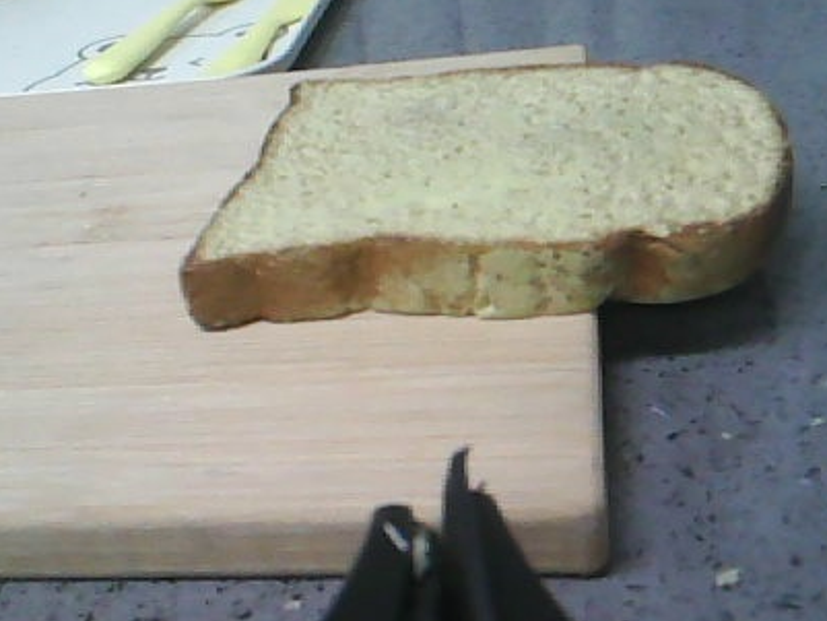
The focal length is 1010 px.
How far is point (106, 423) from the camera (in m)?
0.22
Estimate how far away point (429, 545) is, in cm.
10.0
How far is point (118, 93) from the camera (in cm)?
39.8
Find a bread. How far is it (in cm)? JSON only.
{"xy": [508, 188], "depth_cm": 25.4}
